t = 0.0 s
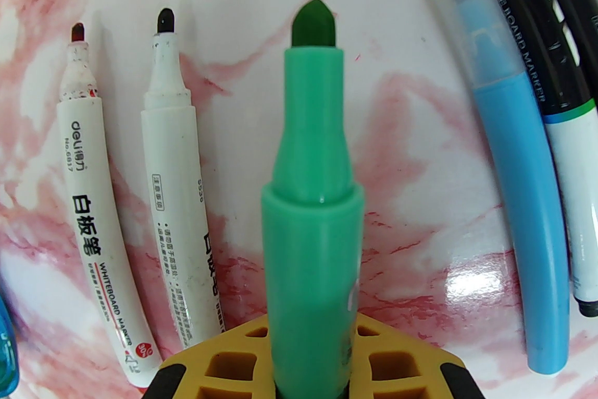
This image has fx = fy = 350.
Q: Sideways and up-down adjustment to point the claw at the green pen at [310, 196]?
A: Right 0.4 cm, up 5.8 cm.
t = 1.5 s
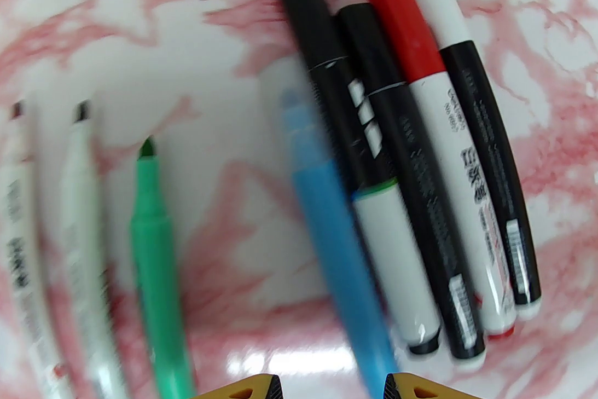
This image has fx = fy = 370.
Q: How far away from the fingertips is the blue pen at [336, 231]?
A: 4.5 cm.
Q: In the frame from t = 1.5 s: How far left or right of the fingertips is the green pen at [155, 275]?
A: Left 5.1 cm.
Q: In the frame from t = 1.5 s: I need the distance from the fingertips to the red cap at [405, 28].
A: 11.2 cm.
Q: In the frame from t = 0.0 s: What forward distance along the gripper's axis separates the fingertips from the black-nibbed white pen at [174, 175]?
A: 1.0 cm.
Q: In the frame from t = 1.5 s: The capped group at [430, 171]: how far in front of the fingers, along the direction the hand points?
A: 4.8 cm.
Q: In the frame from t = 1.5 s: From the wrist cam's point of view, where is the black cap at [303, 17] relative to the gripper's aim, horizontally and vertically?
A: Left 0.1 cm, up 8.8 cm.
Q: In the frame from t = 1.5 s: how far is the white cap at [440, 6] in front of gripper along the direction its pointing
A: 7.3 cm.
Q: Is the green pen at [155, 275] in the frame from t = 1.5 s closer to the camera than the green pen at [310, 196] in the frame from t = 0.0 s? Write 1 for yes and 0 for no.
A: 0
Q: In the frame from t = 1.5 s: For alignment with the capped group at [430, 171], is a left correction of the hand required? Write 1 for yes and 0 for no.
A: 0
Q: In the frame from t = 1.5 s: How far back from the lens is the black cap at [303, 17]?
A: 10.8 cm.
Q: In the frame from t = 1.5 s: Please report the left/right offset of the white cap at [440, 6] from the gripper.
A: Right 4.8 cm.
